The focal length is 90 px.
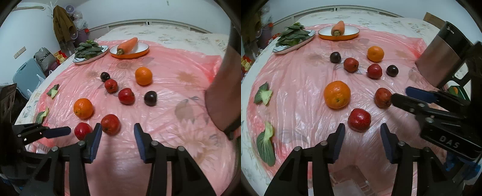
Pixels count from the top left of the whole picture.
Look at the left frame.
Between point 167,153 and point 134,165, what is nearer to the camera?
point 167,153

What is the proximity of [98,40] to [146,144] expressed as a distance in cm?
64.5

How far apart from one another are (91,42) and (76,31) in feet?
5.006

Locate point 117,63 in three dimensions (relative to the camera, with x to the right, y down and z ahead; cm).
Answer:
(-0.1, -13.2, 30.1)

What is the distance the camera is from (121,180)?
95mm

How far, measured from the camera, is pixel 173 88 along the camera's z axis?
0.605ft

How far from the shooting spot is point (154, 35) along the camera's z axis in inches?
19.64

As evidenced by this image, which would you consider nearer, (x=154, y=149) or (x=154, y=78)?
(x=154, y=149)

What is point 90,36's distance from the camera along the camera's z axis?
1.737 meters

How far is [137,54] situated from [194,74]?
8.18 inches

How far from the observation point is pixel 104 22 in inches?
54.17

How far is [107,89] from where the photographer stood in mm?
214

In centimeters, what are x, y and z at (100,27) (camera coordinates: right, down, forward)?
(-36.7, -157.0, 150.8)

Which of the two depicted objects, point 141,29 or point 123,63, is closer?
point 123,63

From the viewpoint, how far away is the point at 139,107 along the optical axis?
6.90 inches

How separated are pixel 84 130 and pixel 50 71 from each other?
4.454 feet

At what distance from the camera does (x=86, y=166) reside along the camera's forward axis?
0.119 metres
